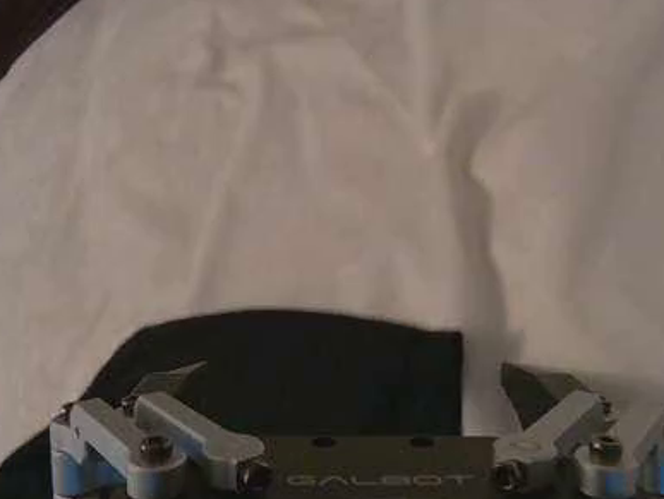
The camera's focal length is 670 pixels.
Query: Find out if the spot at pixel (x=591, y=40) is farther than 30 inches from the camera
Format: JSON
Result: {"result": false}
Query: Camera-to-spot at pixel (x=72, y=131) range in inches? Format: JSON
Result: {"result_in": 28.6}
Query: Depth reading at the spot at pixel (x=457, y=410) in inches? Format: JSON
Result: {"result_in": 8.8}
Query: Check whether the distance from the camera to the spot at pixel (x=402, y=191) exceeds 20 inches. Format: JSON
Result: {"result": false}
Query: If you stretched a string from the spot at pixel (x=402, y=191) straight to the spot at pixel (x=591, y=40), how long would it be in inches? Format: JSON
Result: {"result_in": 4.2}
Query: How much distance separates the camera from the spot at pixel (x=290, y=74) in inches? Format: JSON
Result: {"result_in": 18.7}
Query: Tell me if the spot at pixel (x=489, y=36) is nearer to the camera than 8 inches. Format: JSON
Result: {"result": false}
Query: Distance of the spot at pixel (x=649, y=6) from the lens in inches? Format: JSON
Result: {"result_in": 10.9}
